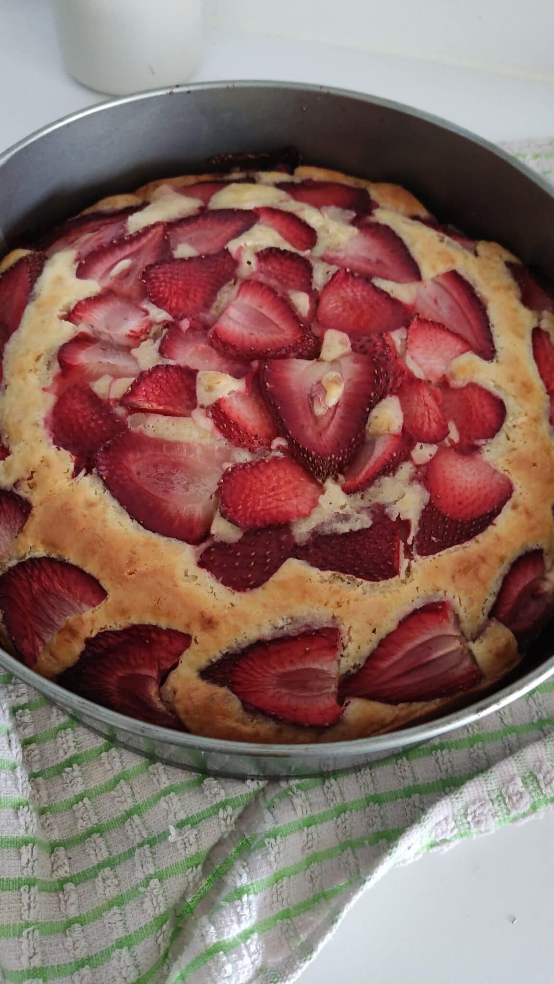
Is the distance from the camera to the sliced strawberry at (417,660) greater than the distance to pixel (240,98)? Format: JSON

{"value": false}

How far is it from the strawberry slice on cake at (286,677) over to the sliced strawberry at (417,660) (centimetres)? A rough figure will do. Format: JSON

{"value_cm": 5}

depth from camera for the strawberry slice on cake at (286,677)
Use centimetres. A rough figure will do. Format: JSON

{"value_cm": 46}

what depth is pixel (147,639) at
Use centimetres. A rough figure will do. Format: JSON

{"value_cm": 46}

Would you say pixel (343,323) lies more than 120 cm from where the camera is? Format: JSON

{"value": false}

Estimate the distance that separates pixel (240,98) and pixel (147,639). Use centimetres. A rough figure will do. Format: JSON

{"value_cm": 24}

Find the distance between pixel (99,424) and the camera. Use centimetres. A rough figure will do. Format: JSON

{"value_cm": 48}

